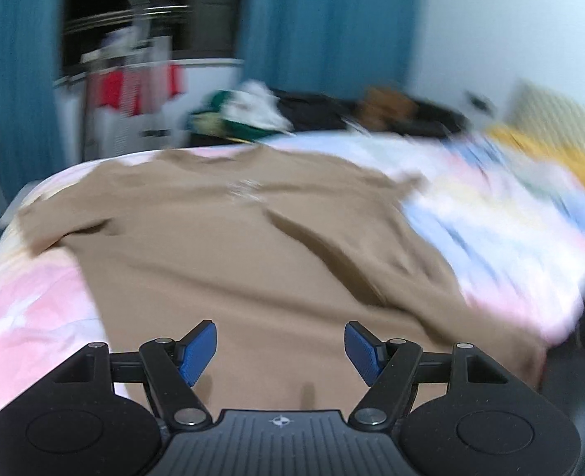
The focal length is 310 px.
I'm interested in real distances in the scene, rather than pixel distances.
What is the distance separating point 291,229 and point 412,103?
1.824m

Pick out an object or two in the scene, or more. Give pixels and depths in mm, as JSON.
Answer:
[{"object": "tan T-shirt", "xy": [237, 254], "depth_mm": 360}]

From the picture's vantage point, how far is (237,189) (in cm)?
49.8

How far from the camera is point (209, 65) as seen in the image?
1519 mm

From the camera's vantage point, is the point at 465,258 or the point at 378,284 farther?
the point at 465,258

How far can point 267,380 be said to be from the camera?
229mm

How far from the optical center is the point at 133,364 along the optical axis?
0.269 feet

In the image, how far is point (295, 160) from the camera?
1.964 ft

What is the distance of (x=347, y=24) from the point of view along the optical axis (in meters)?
1.622

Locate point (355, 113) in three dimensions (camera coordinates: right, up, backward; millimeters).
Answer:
(430, 851, -1958)

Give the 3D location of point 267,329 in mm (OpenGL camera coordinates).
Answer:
(-23, -84, -273)

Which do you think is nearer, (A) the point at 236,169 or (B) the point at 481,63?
(A) the point at 236,169

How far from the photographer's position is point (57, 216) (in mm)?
335

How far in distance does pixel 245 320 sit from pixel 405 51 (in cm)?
236.3

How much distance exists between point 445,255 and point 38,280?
0.557 meters

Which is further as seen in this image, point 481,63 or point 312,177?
point 481,63

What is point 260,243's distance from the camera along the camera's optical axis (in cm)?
38.4

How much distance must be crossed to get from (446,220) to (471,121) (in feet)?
5.138
